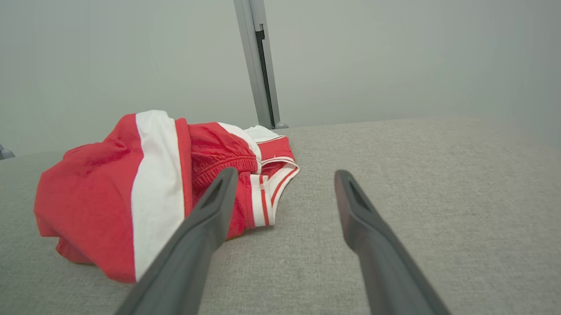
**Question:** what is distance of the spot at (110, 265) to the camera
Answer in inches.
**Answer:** about 5.8 in

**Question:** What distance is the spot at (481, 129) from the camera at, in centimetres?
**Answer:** about 33.0 cm

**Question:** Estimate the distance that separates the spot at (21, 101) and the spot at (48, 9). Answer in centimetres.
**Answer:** about 33.5 cm

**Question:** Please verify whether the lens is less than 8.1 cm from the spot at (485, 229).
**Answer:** no

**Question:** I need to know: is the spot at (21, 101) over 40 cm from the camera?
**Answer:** yes

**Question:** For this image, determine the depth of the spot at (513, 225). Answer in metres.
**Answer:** about 0.189 m

